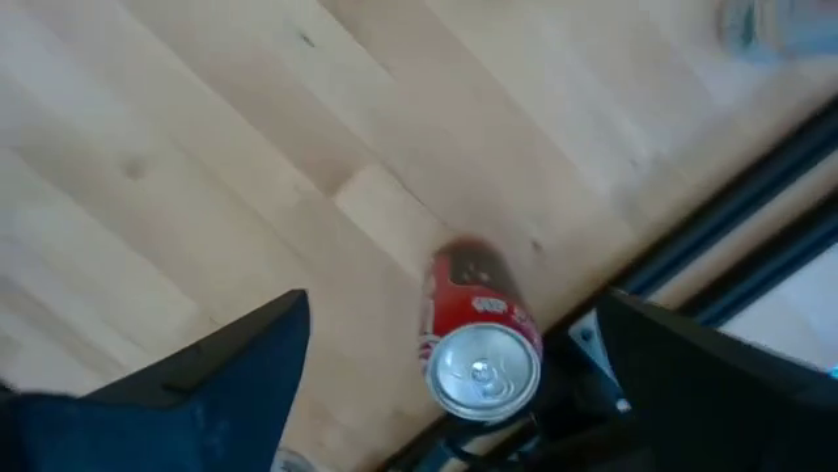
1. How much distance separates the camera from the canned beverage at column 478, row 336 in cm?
I'd say 20.0 centimetres.
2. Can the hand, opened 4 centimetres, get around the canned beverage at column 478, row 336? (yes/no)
no
